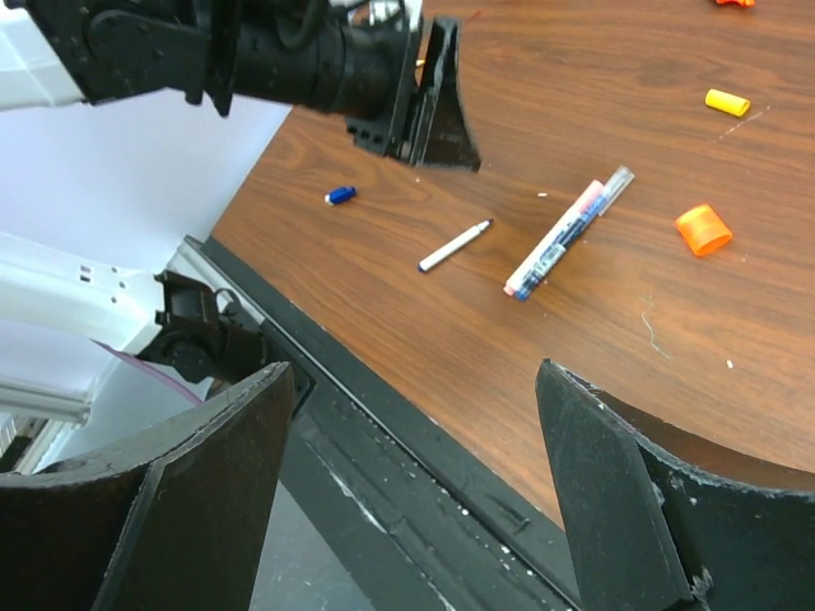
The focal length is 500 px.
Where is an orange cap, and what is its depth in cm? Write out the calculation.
Location: (701, 225)
Endpoints: (691, 210), (716, 248)
Span in pixels = sqrt((716 - 691)^2 + (248 - 210)^2) = 45 px
True span ≈ 3.4 cm
Distance = focal length * true span / span in pixels = 500 * 3.4 / 45 = 37.8 cm
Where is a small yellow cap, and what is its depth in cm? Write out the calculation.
Location: (720, 101)
Endpoints: (705, 96), (747, 109)
Span in pixels = sqrt((747 - 705)^2 + (109 - 96)^2) = 44 px
True span ≈ 3.3 cm
Distance = focal length * true span / span in pixels = 500 * 3.3 / 44 = 37.5 cm
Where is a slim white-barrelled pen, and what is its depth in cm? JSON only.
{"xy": [476, 229], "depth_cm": 48.0}
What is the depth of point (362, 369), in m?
0.505
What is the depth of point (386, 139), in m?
0.350
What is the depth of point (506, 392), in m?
0.416
